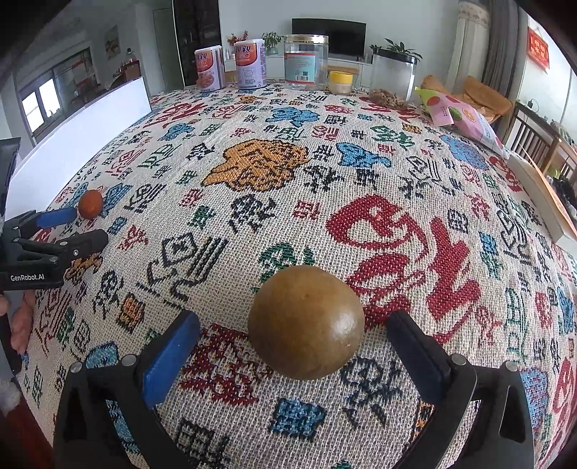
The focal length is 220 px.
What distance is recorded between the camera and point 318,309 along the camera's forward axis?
0.071 meters

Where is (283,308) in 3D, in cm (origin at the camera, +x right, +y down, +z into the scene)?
(-0.3, 2.0, 7.2)

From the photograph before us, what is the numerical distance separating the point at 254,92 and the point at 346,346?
1.513 ft

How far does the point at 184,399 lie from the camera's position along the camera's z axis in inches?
3.27

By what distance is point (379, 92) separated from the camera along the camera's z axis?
0.316 meters

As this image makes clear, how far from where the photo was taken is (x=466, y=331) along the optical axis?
0.098 metres

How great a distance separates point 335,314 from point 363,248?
0.076 metres

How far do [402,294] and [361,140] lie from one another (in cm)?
18.7

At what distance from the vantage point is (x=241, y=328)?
0.354 ft

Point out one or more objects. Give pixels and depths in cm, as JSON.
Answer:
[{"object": "smooth brown fruit", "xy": [307, 322], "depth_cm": 6.9}]

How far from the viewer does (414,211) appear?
0.516ft

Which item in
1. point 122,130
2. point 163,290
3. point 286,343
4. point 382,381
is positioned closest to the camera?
point 286,343

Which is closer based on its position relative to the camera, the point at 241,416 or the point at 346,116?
the point at 241,416

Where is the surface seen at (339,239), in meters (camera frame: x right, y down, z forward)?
(0.031, -0.006, 0.142)

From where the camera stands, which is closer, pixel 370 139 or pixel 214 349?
pixel 214 349

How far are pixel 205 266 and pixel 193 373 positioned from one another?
0.065m

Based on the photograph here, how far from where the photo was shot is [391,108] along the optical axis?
0.320m

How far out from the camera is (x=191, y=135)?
249 mm
